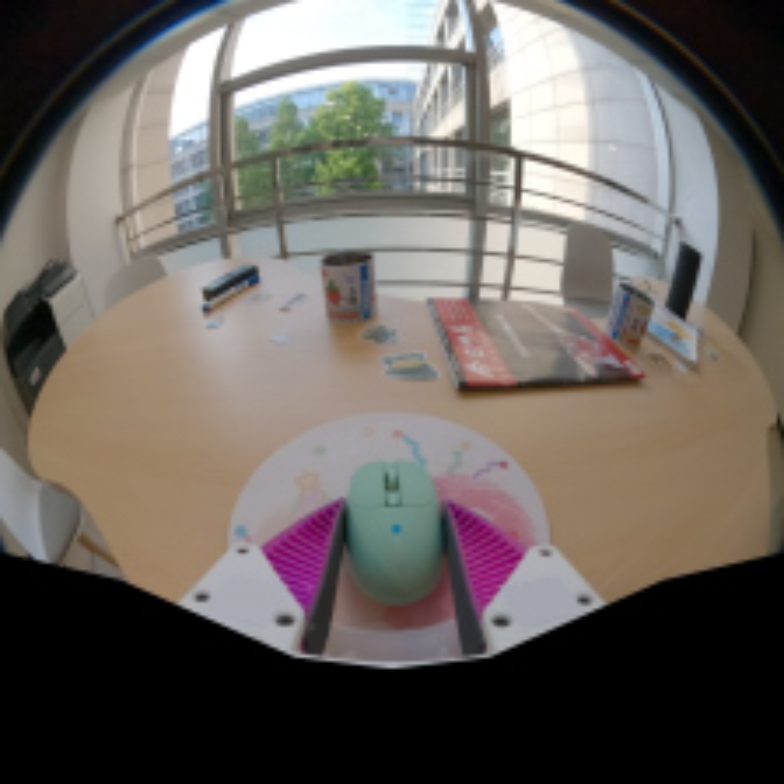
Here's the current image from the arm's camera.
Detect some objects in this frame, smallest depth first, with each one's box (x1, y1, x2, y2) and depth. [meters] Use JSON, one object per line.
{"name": "round mouse pad", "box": [228, 413, 550, 630], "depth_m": 0.228}
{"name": "sticker", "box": [382, 354, 441, 382], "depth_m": 0.335}
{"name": "tin can", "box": [606, 284, 654, 350], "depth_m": 0.350}
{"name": "red and black book", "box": [427, 298, 644, 388], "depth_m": 0.352}
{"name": "tin can", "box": [322, 252, 374, 322], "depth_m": 0.364}
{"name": "sticker", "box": [360, 326, 399, 343], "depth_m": 0.384}
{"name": "white chair", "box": [560, 224, 612, 318], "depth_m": 1.169}

